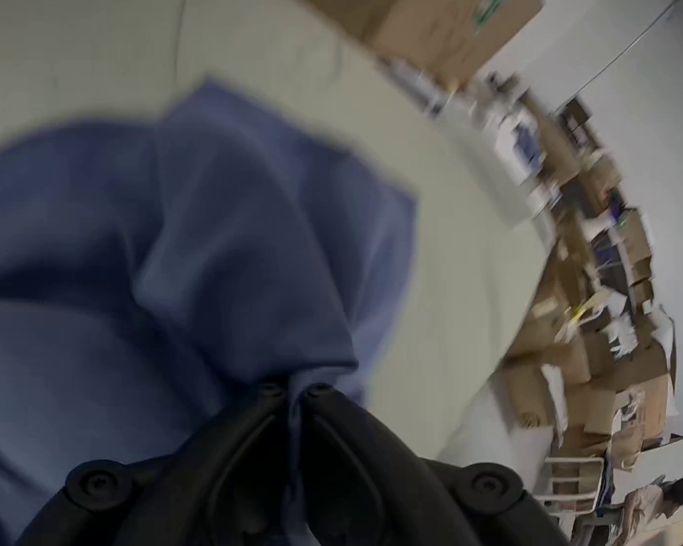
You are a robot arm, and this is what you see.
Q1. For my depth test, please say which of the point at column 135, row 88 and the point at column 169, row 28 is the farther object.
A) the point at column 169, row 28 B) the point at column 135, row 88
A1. A

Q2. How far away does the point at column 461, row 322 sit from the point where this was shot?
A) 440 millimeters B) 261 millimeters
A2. B

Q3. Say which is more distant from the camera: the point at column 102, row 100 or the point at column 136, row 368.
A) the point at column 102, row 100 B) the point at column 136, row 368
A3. A

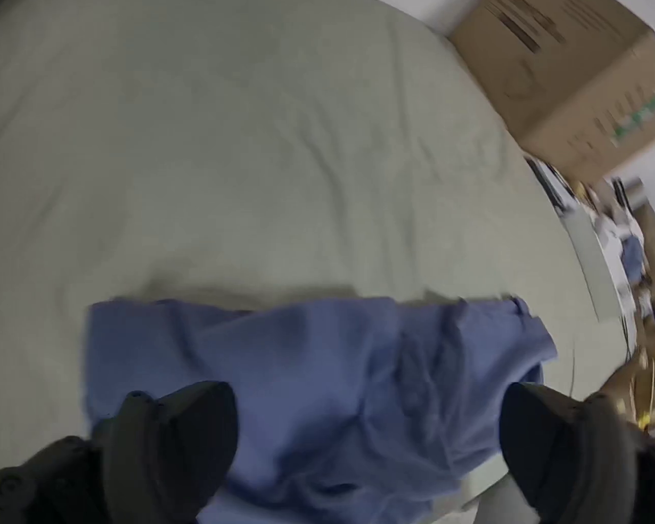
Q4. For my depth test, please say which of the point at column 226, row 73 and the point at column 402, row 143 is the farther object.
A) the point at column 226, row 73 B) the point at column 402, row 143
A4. B

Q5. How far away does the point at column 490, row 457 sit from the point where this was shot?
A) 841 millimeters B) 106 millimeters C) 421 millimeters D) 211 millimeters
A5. D

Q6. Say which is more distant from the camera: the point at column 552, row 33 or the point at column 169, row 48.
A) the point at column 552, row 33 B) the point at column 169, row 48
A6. A

